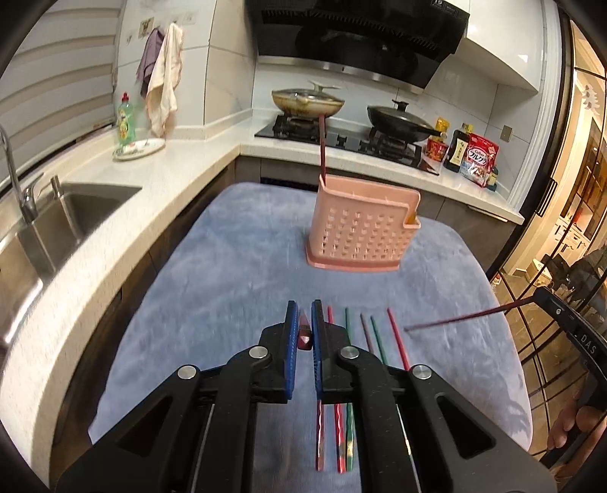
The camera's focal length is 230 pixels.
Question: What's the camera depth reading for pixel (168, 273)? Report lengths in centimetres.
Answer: 33.6 cm

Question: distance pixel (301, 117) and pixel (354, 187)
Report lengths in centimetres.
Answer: 75.2 cm

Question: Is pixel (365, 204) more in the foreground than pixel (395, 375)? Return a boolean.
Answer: false

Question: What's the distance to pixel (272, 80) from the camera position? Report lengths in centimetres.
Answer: 104.6 cm

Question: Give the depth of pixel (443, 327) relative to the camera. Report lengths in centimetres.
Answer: 33.8 cm

